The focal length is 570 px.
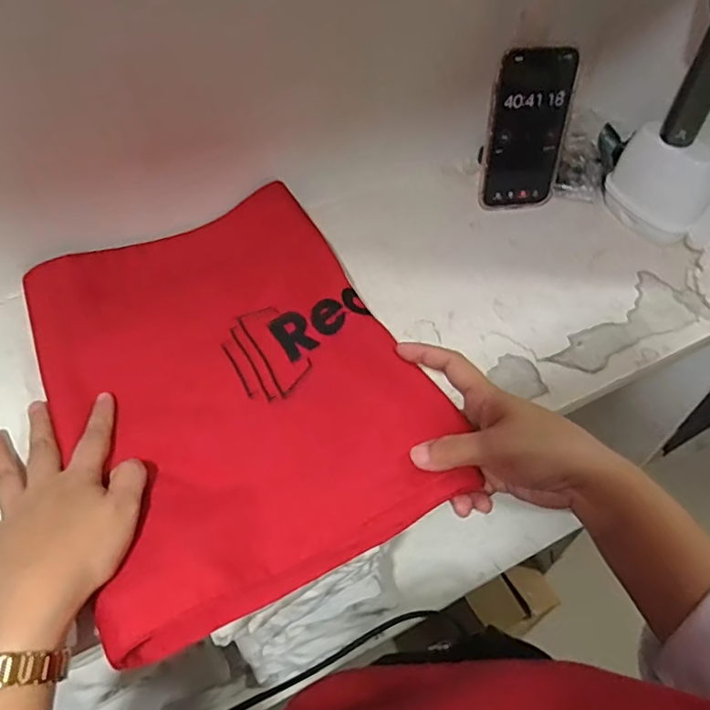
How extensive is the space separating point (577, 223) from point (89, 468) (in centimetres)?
49.4

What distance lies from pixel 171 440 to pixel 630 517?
0.992 ft

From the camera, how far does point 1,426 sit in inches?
16.30

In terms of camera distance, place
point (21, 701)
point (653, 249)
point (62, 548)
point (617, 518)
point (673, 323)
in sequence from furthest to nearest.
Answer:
1. point (653, 249)
2. point (673, 323)
3. point (617, 518)
4. point (62, 548)
5. point (21, 701)

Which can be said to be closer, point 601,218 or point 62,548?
point 62,548

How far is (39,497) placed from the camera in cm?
34.4

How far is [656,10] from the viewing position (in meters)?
0.526

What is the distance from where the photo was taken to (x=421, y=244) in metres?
0.558

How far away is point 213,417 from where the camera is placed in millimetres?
412

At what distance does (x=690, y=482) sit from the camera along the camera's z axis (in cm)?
185.5

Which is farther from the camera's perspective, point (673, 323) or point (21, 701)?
point (673, 323)

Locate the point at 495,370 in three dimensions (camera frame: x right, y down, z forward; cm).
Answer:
(11.4, 1.3, 45.7)

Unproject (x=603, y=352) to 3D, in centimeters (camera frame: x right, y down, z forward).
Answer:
(20.8, -0.2, 47.2)

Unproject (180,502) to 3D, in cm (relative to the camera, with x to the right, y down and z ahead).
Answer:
(-11.3, 9.6, 36.6)

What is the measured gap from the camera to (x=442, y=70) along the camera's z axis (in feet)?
1.832

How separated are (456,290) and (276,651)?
17.60 inches

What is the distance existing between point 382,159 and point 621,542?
43.8cm

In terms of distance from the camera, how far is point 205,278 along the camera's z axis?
48.8cm

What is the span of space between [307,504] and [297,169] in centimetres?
34.1

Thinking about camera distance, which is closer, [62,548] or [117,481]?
[62,548]

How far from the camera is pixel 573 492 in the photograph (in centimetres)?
34.6

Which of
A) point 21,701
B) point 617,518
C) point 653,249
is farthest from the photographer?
point 653,249

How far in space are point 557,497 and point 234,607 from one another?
0.206m
